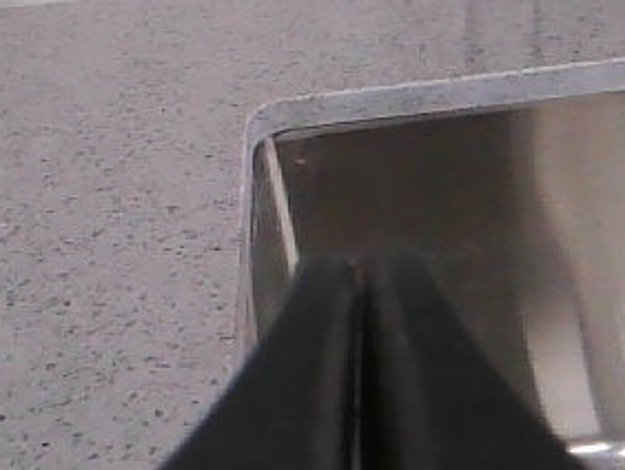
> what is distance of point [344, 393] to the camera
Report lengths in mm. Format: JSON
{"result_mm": 92}
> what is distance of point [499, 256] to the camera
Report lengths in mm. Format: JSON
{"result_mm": 492}
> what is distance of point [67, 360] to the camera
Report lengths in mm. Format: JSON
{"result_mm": 323}
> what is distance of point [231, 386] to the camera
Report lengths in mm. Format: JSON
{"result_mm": 93}
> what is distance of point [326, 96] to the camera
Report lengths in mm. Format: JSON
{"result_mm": 465}
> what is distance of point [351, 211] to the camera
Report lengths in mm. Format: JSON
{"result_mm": 472}
